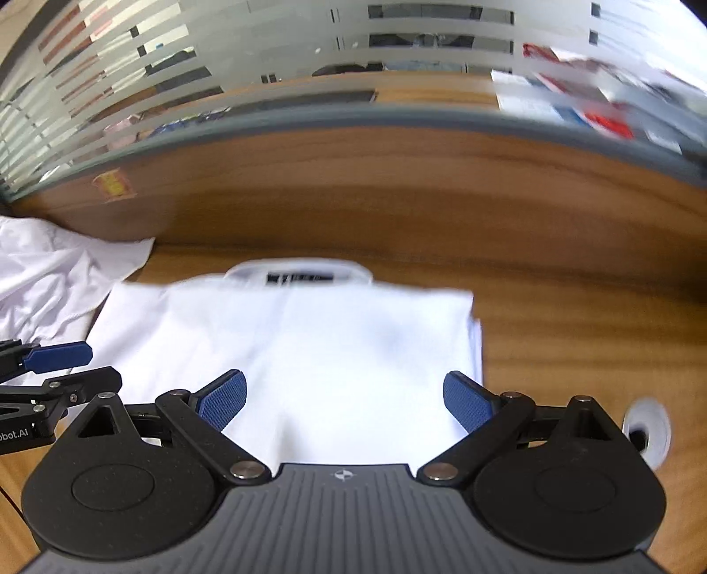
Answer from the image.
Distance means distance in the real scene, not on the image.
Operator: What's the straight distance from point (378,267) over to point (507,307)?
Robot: 12.3 cm
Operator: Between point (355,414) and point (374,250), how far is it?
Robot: 17.2 cm
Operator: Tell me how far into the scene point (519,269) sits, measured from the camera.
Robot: 28.2 cm
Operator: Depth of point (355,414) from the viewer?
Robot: 17.7 cm
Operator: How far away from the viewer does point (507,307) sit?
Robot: 26.4 cm
